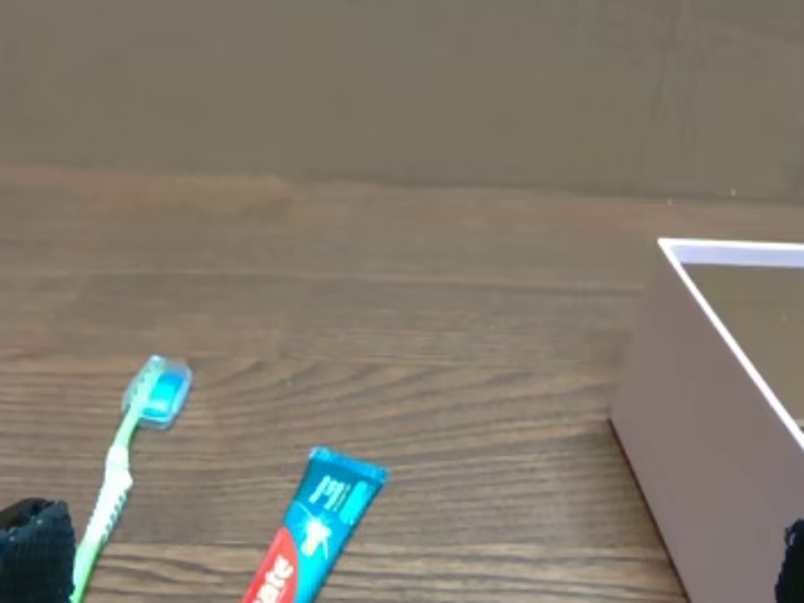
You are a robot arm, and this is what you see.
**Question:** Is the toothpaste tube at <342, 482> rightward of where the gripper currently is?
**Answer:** Nope.

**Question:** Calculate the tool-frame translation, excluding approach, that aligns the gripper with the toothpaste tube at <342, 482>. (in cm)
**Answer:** Left: 3.4 centimeters, down: 14.2 centimeters.

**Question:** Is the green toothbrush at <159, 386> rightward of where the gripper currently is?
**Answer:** Nope.

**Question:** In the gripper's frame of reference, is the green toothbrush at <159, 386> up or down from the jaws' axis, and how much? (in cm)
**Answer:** Down: 13.1 centimeters.

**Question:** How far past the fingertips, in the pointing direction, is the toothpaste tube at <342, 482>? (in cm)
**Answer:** Approx. 17.5 centimeters.

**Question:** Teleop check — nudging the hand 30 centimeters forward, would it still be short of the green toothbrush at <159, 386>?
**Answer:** Nope.

